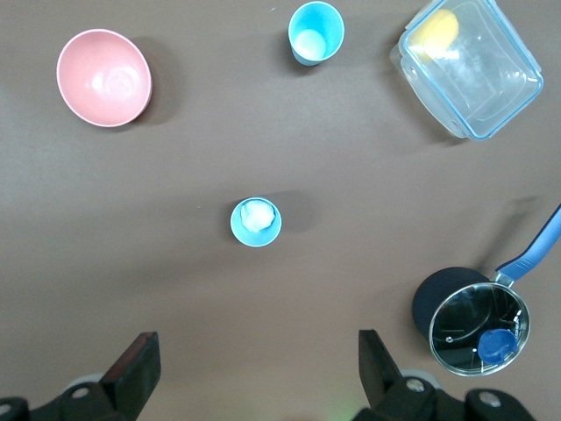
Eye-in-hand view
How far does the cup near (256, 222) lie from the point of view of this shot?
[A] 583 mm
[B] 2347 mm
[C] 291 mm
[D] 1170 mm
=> [A] 583 mm
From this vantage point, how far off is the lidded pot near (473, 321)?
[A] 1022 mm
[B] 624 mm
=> [B] 624 mm
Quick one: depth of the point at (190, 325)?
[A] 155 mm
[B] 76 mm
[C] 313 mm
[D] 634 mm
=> [D] 634 mm
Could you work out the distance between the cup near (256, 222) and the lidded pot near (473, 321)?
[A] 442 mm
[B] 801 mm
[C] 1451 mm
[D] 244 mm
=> [A] 442 mm
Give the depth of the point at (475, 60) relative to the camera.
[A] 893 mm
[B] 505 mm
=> [B] 505 mm
